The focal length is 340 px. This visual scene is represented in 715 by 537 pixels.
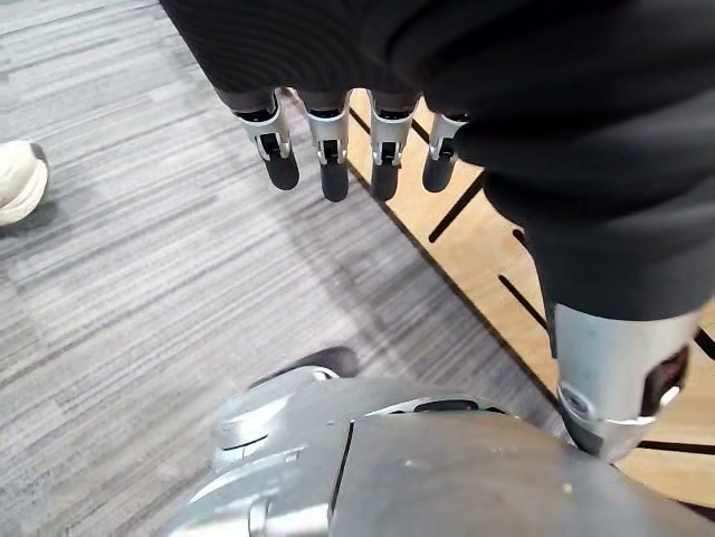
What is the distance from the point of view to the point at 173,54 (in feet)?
2.568

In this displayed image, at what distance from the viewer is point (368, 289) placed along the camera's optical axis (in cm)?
67.2

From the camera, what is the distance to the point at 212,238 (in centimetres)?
64.9

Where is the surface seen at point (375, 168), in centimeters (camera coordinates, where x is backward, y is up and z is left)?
(-17.6, 5.8, -0.4)

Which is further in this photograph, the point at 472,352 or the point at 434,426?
the point at 472,352

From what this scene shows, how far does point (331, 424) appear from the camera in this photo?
19.3cm

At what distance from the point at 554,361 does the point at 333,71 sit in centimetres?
61.2

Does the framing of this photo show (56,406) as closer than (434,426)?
No

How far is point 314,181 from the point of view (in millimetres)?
733

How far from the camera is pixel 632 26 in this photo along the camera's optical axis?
0.038 metres

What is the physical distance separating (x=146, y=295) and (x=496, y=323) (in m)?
0.624

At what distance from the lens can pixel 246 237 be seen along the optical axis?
2.173 feet

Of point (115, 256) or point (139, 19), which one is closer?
point (115, 256)

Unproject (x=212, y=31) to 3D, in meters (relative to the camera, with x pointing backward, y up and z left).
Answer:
(-0.071, 0.052, 0.033)

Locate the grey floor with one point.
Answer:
(133, 302)

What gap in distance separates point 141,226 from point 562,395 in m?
0.731

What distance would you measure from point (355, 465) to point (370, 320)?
0.521 m

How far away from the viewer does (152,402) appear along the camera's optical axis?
1.756 feet
